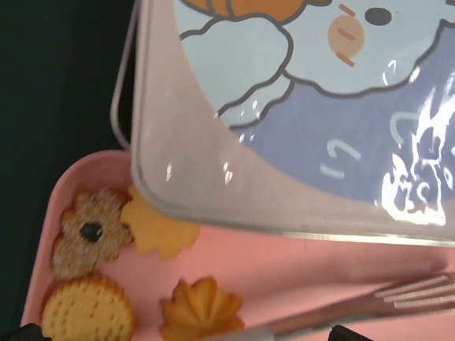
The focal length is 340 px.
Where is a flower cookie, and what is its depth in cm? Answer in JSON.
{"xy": [162, 234], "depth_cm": 17.3}
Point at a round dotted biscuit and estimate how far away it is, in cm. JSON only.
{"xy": [88, 313], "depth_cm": 17.6}
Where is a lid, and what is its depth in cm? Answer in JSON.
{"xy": [325, 97], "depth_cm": 12.5}
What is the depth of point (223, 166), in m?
0.121
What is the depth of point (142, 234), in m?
0.173
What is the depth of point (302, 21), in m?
0.125
